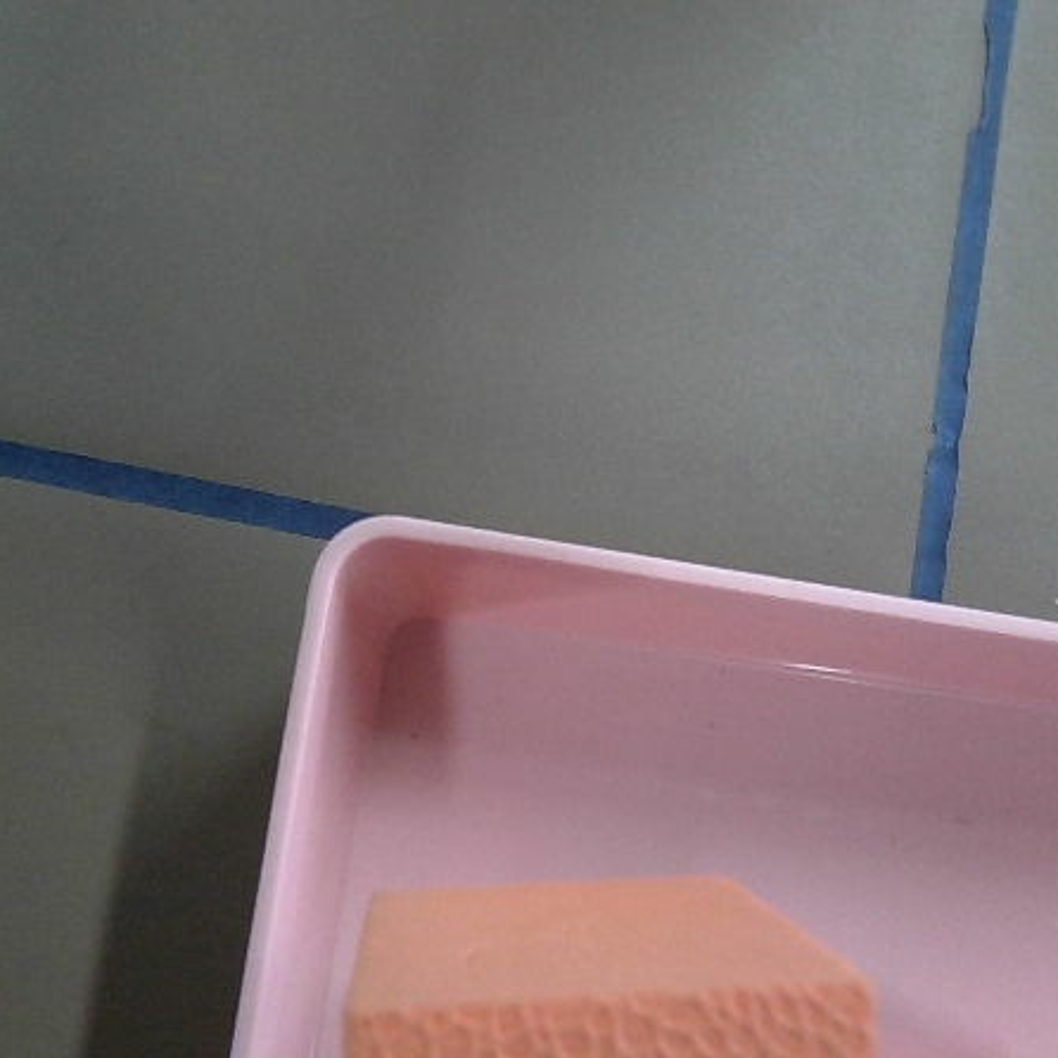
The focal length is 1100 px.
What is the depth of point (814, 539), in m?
0.330
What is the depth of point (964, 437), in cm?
33.8
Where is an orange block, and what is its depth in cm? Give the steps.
Pixel: (584, 1009)
Edge pixels: (347, 1008), (874, 1008)
Size in the image = 874 − 347 = 527 px
Actual size ≈ 6.1 cm
Distance from the camera = focal length × actual size ÷ size in the image = 1100 × 6.1 ÷ 527 = 12.7 cm
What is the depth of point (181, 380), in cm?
31.7
